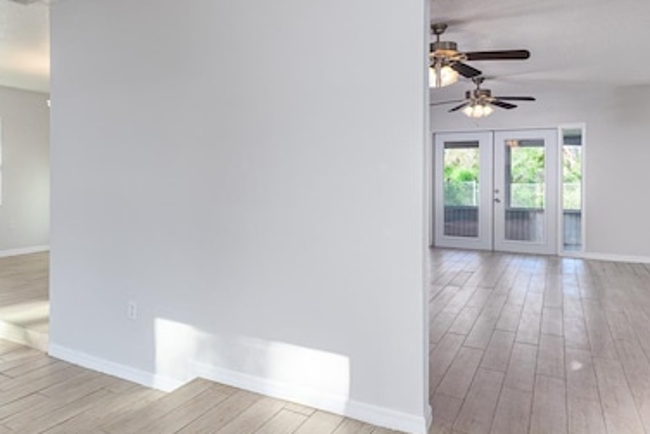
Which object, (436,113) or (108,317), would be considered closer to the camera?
(108,317)

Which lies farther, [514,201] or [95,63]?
[514,201]

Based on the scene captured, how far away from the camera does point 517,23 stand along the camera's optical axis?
4364mm

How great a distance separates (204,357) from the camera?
293cm

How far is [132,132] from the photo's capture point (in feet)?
10.2

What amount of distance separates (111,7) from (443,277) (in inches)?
188

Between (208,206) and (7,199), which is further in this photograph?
(7,199)

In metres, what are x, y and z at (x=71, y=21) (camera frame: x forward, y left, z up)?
(3.30, 1.78, 1.37)

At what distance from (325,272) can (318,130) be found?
72 centimetres

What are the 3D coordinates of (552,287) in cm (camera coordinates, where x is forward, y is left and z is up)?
(601, -240, -76)

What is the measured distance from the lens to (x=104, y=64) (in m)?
3.18

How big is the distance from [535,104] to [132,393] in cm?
723

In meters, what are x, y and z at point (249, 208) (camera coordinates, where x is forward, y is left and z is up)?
(2.77, 0.43, 0.05)

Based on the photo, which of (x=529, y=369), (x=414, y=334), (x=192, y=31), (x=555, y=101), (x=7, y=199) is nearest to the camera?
(x=414, y=334)

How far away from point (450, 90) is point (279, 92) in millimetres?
5427

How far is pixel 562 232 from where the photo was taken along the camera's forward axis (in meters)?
8.29

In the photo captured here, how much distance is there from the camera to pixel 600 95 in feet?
25.6

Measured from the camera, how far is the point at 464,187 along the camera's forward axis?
8.89 m

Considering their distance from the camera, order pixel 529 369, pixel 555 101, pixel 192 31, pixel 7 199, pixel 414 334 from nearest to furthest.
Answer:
pixel 414 334
pixel 192 31
pixel 529 369
pixel 7 199
pixel 555 101

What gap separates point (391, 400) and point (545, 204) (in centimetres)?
660

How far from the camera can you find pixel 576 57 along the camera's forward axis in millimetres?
5748

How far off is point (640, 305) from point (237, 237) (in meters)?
4.24

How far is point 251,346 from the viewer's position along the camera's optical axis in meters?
2.79
